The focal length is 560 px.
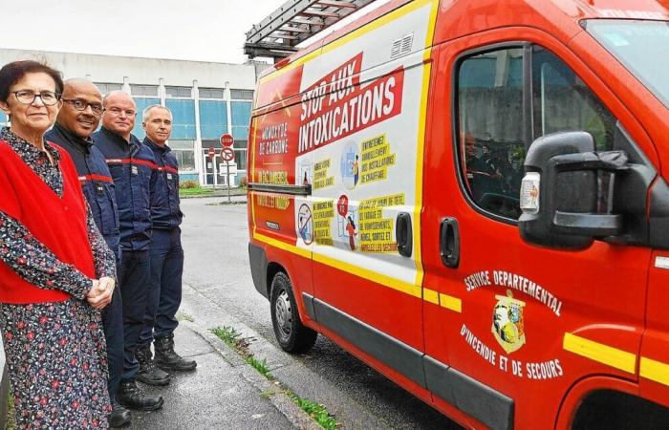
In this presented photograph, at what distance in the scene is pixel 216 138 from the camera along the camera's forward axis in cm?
4216

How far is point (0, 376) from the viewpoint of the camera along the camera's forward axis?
11.0 feet

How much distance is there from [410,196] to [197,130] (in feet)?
131

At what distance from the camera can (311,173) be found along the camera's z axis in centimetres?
412

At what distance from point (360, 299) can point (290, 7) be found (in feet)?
8.78

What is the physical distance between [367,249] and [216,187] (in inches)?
1420

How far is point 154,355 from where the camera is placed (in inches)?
181

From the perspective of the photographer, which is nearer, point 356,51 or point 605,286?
point 605,286

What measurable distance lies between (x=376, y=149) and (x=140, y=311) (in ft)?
6.14

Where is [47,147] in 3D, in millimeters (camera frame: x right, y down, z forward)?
(-1263, -296, 2484)

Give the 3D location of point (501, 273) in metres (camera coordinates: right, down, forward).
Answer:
(0.68, 0.24, 2.30)

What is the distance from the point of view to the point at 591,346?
1915 millimetres

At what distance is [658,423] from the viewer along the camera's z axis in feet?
5.99

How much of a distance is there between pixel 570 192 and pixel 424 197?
1.12m

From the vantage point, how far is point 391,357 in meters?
3.15

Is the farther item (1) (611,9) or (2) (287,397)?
(2) (287,397)

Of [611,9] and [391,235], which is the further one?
[391,235]

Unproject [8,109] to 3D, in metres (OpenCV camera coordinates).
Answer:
(-1.34, -0.43, 2.32)

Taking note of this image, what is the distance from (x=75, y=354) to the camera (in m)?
2.39

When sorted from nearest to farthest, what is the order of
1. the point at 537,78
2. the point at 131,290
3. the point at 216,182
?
the point at 537,78, the point at 131,290, the point at 216,182

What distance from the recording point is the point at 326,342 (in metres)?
5.18

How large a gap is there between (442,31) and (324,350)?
123 inches

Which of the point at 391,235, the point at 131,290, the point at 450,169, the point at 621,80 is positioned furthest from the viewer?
the point at 131,290
